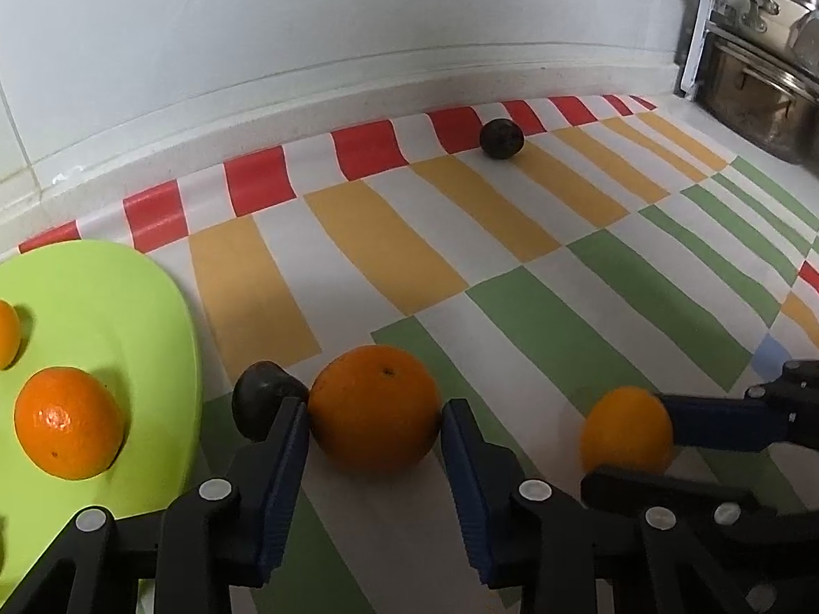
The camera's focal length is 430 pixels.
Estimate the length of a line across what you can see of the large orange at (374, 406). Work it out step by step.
Actual size ≈ 3.9 cm
Opposite edges: (374, 344), (374, 475)
Apparent size = 475 − 344 = 131 px
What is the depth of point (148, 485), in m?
0.112
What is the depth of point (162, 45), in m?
0.184
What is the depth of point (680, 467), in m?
0.124
